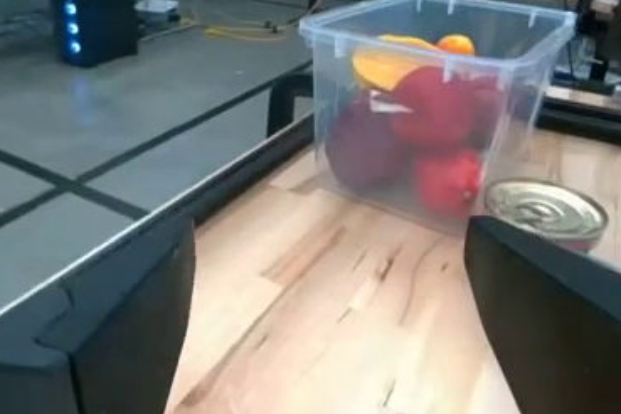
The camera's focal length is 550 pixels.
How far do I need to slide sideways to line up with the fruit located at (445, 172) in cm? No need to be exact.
right 11 cm
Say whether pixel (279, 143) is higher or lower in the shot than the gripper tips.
higher
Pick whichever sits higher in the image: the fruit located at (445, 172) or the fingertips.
the fruit located at (445, 172)
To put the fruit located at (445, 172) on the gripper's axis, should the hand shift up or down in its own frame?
down
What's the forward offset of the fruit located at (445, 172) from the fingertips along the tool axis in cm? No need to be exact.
29 cm
